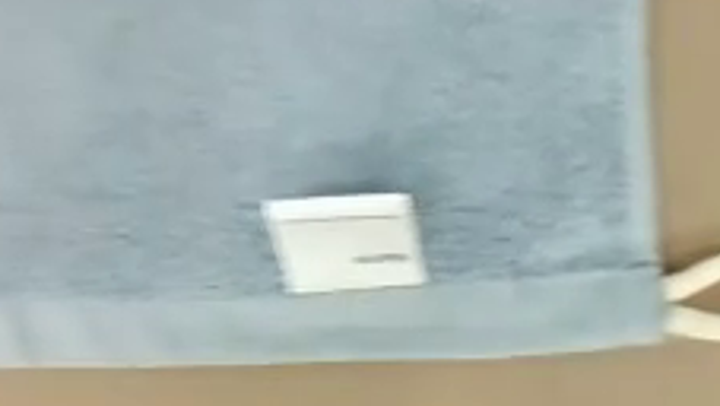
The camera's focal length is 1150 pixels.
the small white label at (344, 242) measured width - 0.9 inches.
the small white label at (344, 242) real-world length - 1.4 inches.
